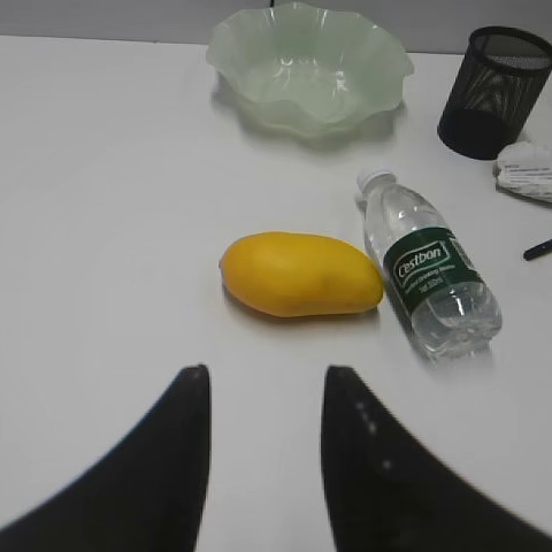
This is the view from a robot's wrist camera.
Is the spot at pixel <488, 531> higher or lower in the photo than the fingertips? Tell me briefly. In the photo, the spot at pixel <488, 531> appears lower than the fingertips.
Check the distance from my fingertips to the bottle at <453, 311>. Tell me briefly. 304 millimeters, roughly.
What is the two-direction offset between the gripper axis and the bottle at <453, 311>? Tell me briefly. Move 134 millimeters right and 103 millimeters down.
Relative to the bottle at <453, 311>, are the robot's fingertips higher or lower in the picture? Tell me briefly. The robot's fingertips are lower in the picture.
